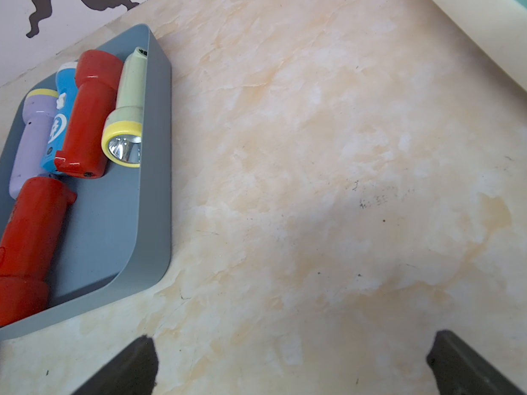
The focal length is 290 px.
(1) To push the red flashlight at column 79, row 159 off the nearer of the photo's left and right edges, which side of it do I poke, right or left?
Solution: right
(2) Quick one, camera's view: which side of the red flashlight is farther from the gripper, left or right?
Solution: left
